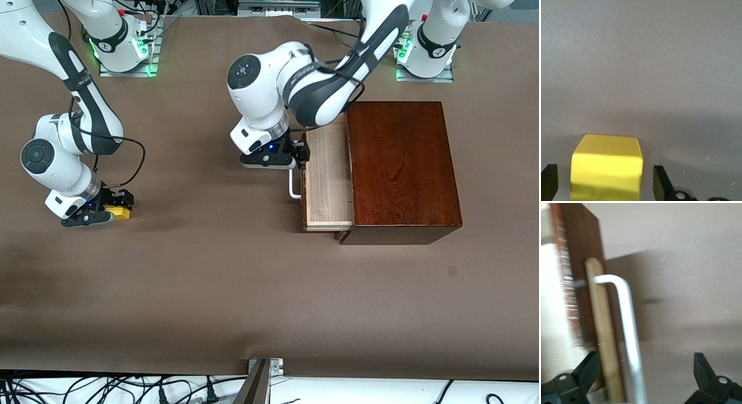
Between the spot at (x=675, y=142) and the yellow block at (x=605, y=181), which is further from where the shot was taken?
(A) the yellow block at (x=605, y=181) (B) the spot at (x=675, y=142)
(B) the spot at (x=675, y=142)
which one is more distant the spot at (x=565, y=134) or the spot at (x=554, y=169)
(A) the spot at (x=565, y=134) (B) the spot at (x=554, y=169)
(A) the spot at (x=565, y=134)
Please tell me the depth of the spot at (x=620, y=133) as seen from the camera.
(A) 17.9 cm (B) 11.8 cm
(A) 17.9 cm
